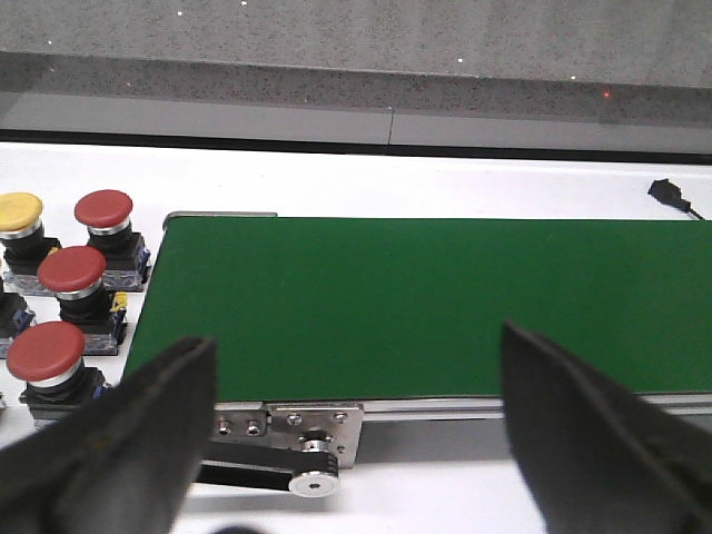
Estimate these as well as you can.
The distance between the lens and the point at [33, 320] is 391 mm.
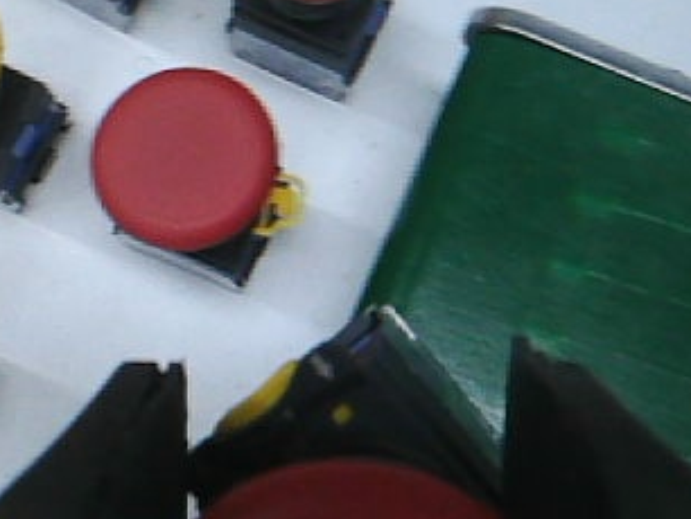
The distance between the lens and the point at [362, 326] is 122 mm.
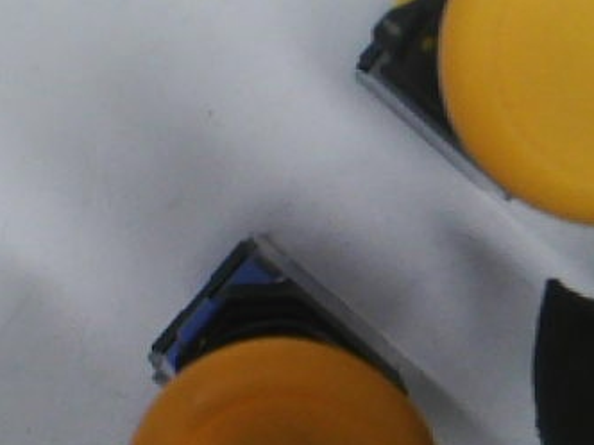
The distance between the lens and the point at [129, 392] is 178 mm.
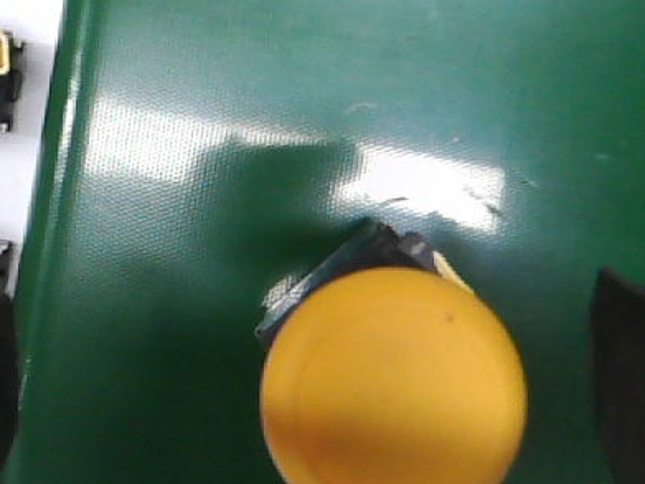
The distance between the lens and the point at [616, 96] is 188 mm.
